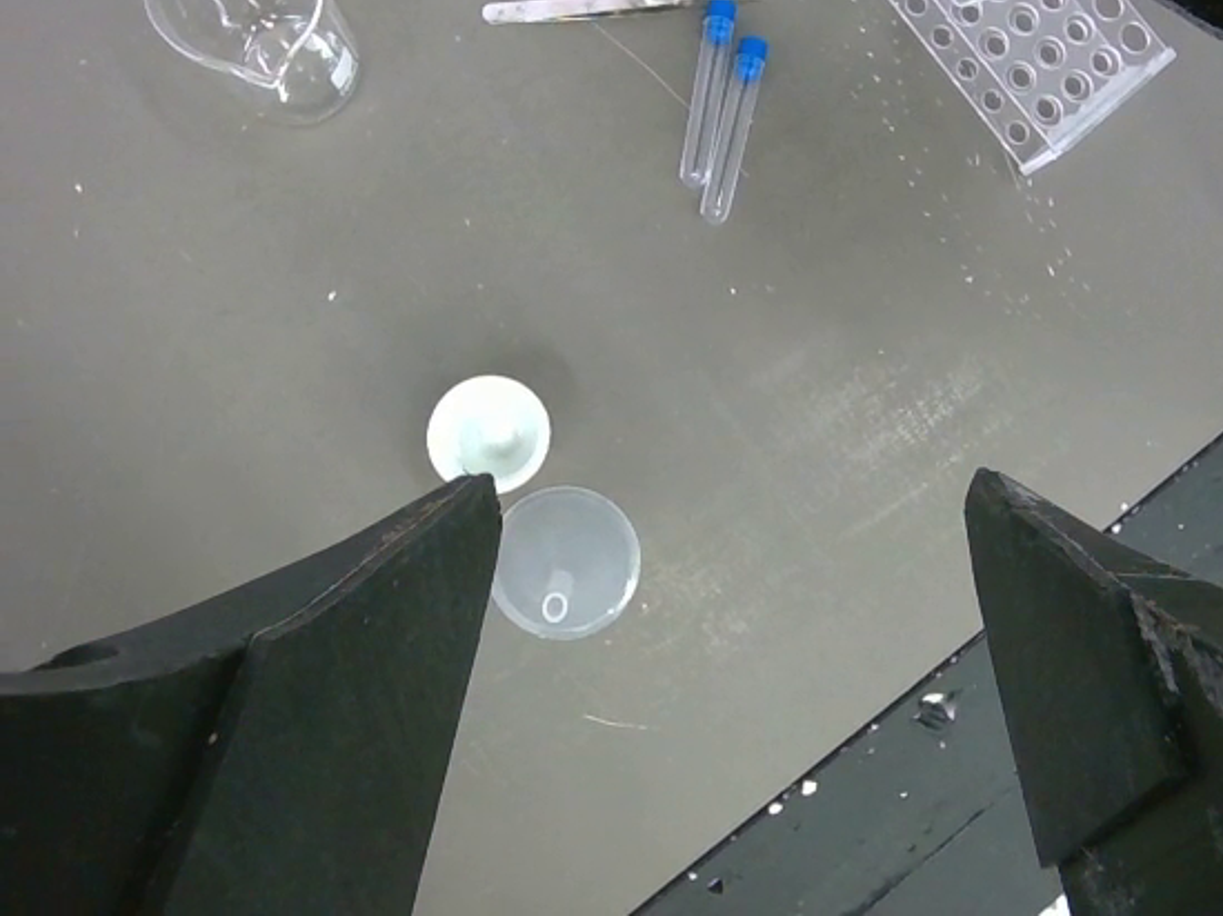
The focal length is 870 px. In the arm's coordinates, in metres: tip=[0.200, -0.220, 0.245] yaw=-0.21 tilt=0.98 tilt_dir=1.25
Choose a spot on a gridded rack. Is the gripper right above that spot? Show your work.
Gridded rack: at (1046, 47)
Where the gripper would land: (646, 483)
Error right in the picture ≈ 0.191 m
Error up in the picture ≈ 0.207 m
Picture right, in the arm's axes = (cos(yaw), sin(yaw)) = (cos(-0.21), sin(-0.21)) = (0.978, -0.208)
Picture up, in the arm's axes = (-sin(yaw), cos(yaw)) = (0.208, 0.978)
Move = error right × picture right + error up × picture up = 0.191 × (0.978, -0.208) + 0.207 × (0.208, 0.978) = (0.230, 0.163) m
New position = tip + move = (0.200, -0.220) + (0.230, 0.163) = (0.430, -0.057) m
Distance to move = √(0.230² + 0.163²) = 0.282 m
Lined up (within 0.02 m)? 0.282 ≥ 0.02, so no
